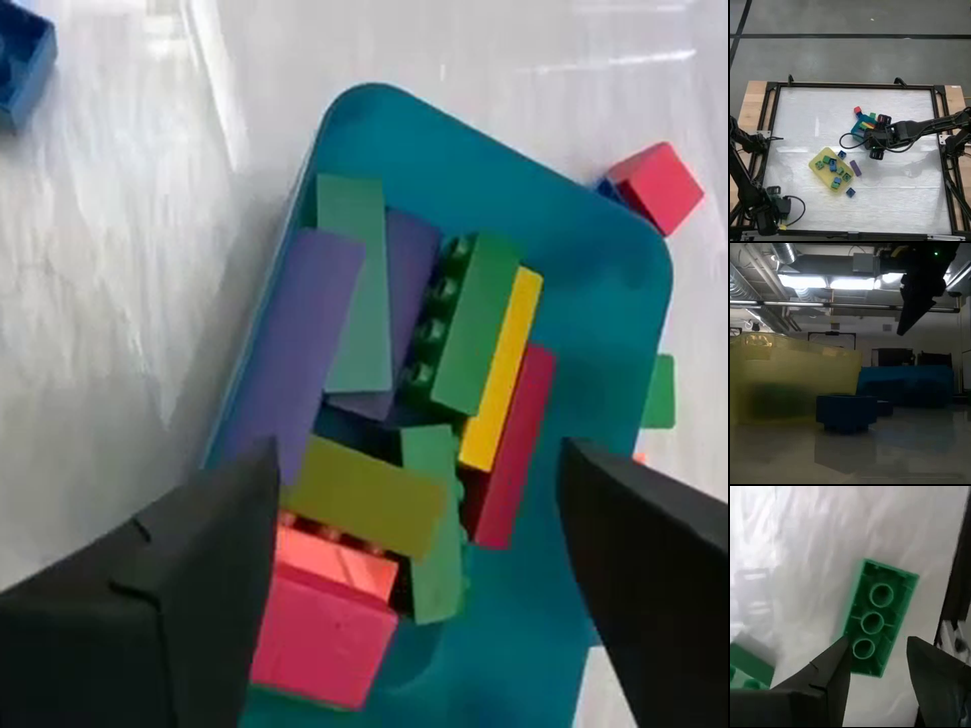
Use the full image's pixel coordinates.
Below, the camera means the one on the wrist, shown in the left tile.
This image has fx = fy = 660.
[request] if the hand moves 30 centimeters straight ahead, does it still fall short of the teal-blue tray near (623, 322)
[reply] Nope
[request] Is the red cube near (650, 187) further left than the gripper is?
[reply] Nope
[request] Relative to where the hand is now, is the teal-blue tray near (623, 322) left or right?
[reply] Right
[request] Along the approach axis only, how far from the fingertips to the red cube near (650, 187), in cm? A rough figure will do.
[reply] 18 centimeters
